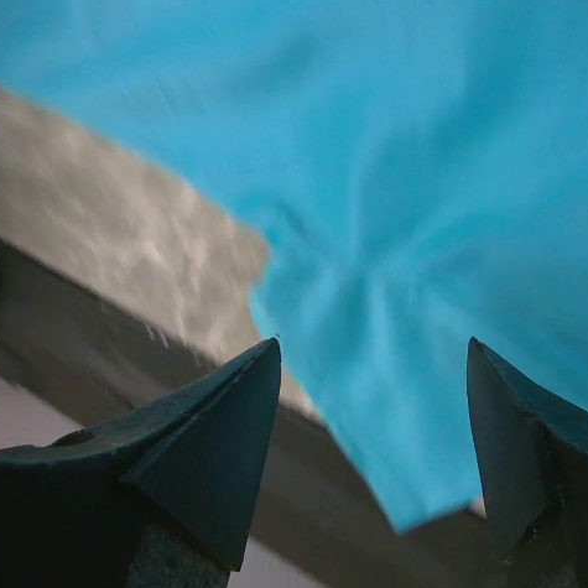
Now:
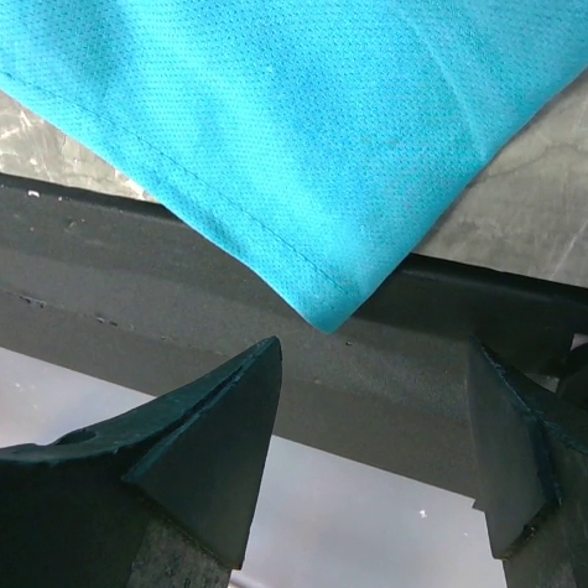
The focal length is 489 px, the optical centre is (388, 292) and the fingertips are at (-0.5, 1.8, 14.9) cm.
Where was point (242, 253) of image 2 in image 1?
[365, 469]
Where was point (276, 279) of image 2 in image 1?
[381, 491]
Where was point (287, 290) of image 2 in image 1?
[386, 500]
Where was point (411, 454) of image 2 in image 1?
out of view
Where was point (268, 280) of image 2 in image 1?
[376, 490]
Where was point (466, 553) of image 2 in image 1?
out of view
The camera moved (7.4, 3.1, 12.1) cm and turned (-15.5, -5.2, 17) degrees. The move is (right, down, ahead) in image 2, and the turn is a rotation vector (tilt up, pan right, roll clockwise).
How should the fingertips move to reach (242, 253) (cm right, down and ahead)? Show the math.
Match in image 1: (365, 469)
Lens distortion: small
Without the rotation = (365, 469) rotated by (15.5, 5.2, -17) degrees = (440, 324)
Disparity in x = 440 - 242 = 198 px
Pixels from centre = 440 - 388 = 52 px
Depth = (focal length * move right - pixels from centre * move ahead) / disparity = (489 * 7.4 - 52 * 12.1) / 198 = (3618.6 - 629.2) / 198 = 2989.4 / 198 = 15.1 cm
Right of the camera = (x - centre x) * depth / focal length = (242 - 388) * 15.1 / 489 = -4.5 cm
Down from the camera = (y - centre y) * depth / focal length = (253 - 292) * 15.1 / 489 = -1.2 cm
Offset = (right, down, depth) - fingertips = (-4.5, -1.2, 15.1) - (-0.5, 1.8, 14.9) = (-4.0, -3.0, 0.2) cm
Would the fingertips close on that exact spot? no
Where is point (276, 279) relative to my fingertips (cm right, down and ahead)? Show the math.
Match in image 1: (381, 491)
Lens distortion: small
Without the rotation = (381, 491) rotated by (15.5, 5.2, -17) degrees = (460, 339)
Disparity in x = 460 - 276 = 184 px
Pixels from centre = 460 - 388 = 72 px
Depth = (focal length * move right - pixels from centre * move ahead) / disparity = (489 * 7.4 - 72 * 12.1) / 184 = (3618.6 - 871.2) / 184 = 2747.4 / 184 = 14.9 cm
Right of the camera = (x - centre x) * depth / focal length = (276 - 388) * 14.9 / 489 = -3.4 cm
Down from the camera = (y - centre y) * depth / focal length = (279 - 292) * 14.9 / 489 = -0.4 cm
Offset = (right, down, depth) - fingertips = (-3.4, -0.4, 14.9) - (-0.5, 1.8, 14.9) = (-2.9, -2.2, 0.0) cm
Would the fingertips close on that exact spot? no
